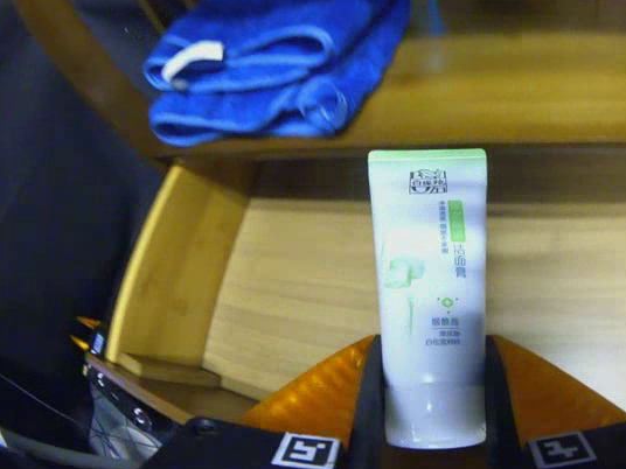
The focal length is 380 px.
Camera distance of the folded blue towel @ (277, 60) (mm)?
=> Somewhere near 214 mm.
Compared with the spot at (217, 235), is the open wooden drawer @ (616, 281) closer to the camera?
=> Yes.
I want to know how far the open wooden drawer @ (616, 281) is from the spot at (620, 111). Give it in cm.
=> I'd say 14.0 cm.
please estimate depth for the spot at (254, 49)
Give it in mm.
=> About 221 mm.
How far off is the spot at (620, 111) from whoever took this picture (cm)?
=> It's roughly 14.3 cm from the lens.
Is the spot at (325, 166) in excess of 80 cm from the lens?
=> No.
